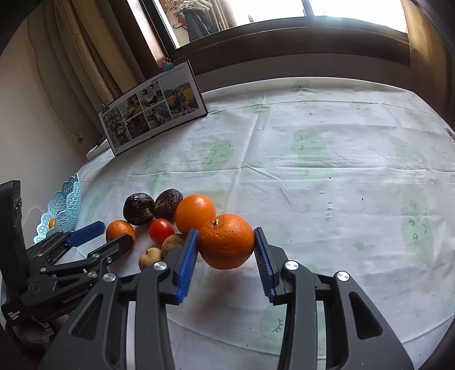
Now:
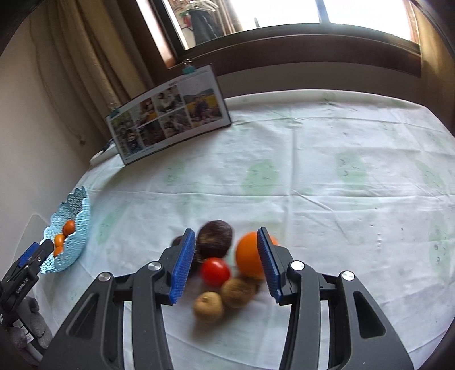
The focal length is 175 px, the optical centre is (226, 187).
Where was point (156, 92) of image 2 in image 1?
[140, 89]
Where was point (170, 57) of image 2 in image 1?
[161, 56]
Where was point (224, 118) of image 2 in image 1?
[200, 109]
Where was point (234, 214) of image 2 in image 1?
[189, 186]
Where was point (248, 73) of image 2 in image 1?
[234, 68]
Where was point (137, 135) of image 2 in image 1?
[125, 128]
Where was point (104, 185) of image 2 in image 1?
[96, 175]
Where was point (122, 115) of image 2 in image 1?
[112, 110]
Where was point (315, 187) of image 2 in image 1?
[266, 160]
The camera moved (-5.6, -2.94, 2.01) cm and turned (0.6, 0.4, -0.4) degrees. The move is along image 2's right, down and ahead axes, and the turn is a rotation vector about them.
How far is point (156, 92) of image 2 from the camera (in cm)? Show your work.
Match in image 1: (140, 89)
Lens distortion: too large to triangulate
Depth by eye ≈ 32.1 cm
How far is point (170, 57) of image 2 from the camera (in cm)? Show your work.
Match in image 1: (161, 56)
Lens distortion: too large to triangulate
Depth by eye ≈ 63.8 cm
